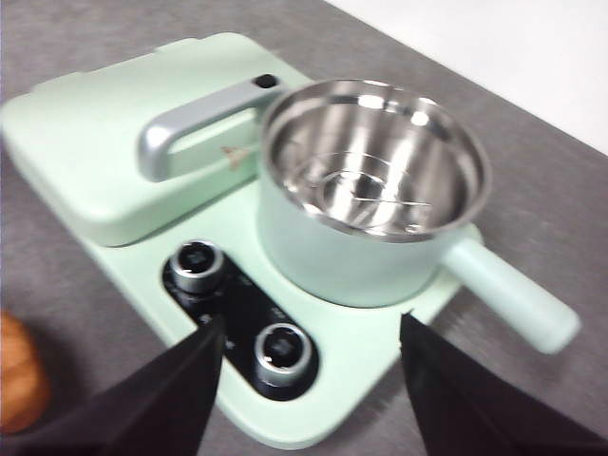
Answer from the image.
| camera range to pixel (575, 233) | 472 millimeters |
| Distance (pixel (256, 174), pixel (399, 146)) | 125 millimeters |
| distance from pixel (222, 246) to pixel (516, 433) | 277 millimeters |
| pixel (222, 246) z-depth | 326 millimeters |
| nearest to cam (pixel (256, 174)|pixel (516, 433)) | pixel (516, 433) |
